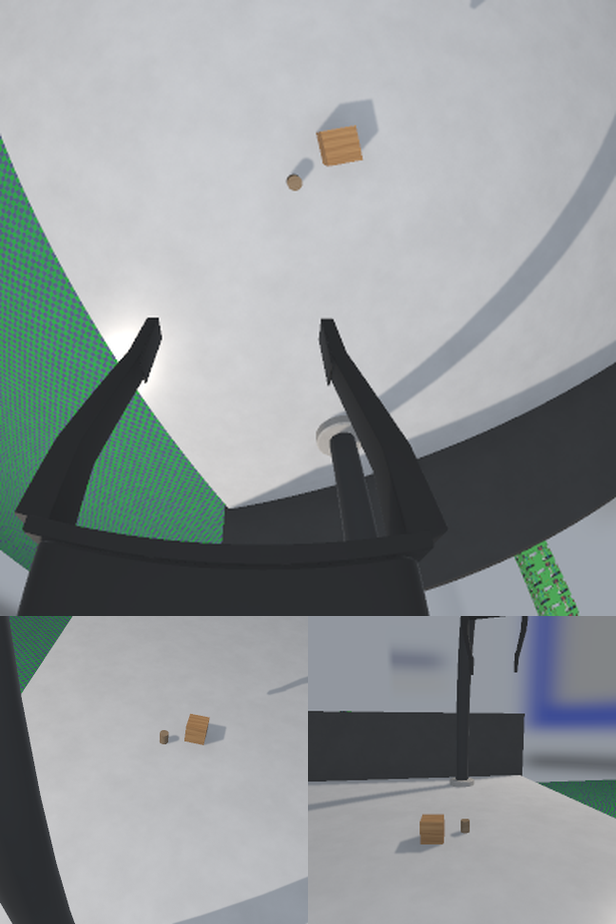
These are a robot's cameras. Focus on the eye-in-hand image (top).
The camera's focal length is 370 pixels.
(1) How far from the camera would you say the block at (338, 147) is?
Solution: 39.0 cm.
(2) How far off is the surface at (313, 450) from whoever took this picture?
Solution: 64.8 cm.
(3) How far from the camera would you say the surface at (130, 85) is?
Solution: 36.1 cm.
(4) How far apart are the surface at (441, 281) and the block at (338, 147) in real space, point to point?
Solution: 25.5 cm.
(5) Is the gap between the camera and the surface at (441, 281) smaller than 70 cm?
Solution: Yes.
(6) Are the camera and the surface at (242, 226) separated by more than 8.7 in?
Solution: Yes.
